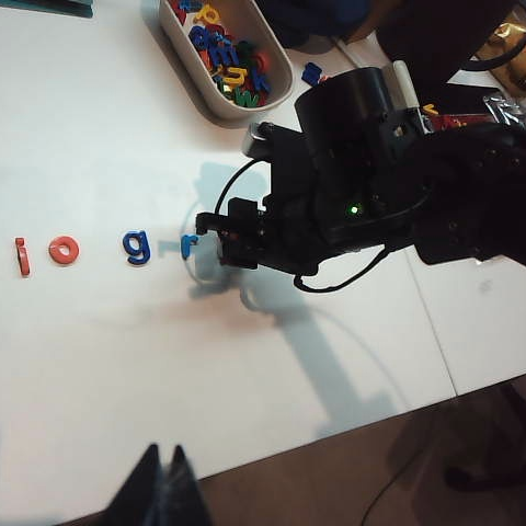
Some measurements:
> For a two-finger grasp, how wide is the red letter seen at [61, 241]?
24 mm
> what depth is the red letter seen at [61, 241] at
433 mm
